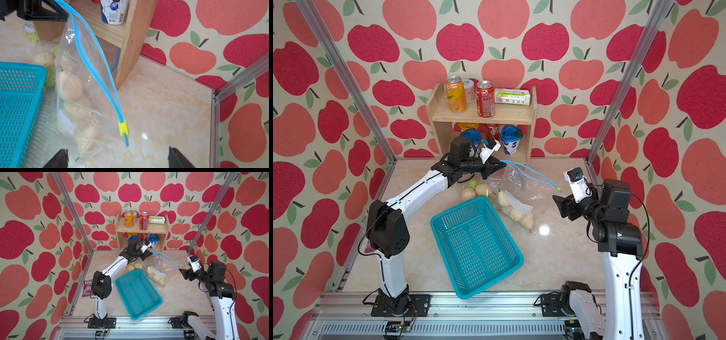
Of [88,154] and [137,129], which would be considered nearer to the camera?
[88,154]

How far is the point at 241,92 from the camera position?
1.934 feet

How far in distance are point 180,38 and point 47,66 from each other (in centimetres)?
53.2

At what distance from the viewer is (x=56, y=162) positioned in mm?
76

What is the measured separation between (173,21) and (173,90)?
26.1 cm

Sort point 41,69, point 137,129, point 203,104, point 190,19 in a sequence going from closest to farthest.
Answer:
point 41,69 → point 137,129 → point 190,19 → point 203,104

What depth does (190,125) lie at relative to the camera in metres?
0.524

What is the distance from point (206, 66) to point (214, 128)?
0.241 m

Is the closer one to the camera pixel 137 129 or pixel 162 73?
pixel 137 129

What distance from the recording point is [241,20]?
0.474 metres

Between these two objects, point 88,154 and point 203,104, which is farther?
point 203,104

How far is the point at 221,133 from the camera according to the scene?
0.568 m

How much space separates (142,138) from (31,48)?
1.888ft

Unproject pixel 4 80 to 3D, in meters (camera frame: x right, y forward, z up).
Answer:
(-0.412, 0.366, 0.009)

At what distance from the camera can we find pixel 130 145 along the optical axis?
42.1cm

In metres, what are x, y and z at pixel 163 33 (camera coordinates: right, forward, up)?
(0.120, 0.590, 0.205)

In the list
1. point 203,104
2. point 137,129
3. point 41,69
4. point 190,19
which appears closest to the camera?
point 41,69

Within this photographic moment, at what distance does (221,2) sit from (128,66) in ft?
1.150

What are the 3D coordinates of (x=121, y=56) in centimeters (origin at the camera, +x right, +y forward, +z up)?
(-3.7, 36.2, 7.1)

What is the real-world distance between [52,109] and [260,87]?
717 millimetres

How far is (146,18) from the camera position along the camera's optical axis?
0.386 meters

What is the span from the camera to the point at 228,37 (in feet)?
1.703

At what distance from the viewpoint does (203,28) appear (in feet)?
1.732
